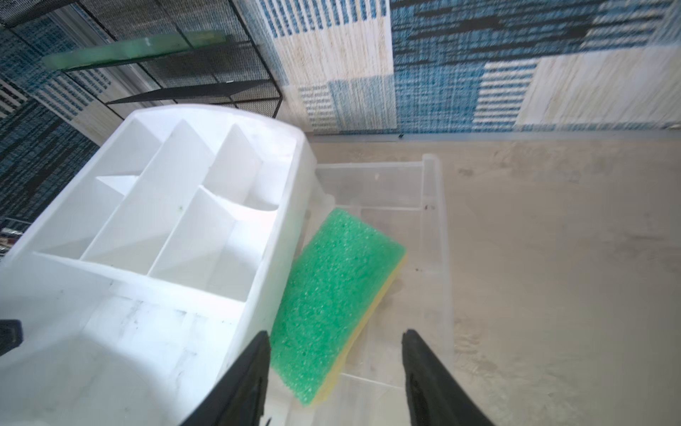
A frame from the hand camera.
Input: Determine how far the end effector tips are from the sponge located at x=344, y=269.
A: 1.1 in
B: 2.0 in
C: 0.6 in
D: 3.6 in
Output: D
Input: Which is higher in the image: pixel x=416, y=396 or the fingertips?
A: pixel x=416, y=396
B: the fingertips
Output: B
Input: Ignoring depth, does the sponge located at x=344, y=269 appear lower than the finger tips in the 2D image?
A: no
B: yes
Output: A
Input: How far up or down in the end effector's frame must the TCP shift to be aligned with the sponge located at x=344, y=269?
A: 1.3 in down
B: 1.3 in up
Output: A
